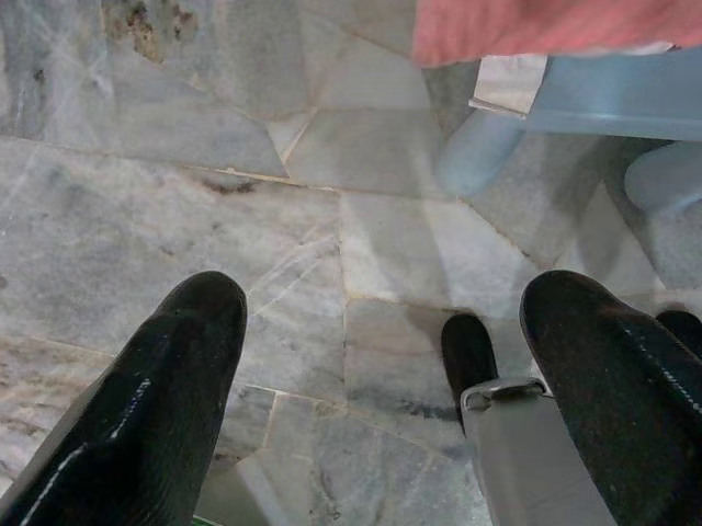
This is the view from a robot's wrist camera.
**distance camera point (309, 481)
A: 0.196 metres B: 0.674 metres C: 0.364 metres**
B

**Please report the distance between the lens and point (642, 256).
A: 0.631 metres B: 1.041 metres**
A

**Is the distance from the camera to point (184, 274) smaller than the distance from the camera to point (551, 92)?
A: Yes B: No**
B

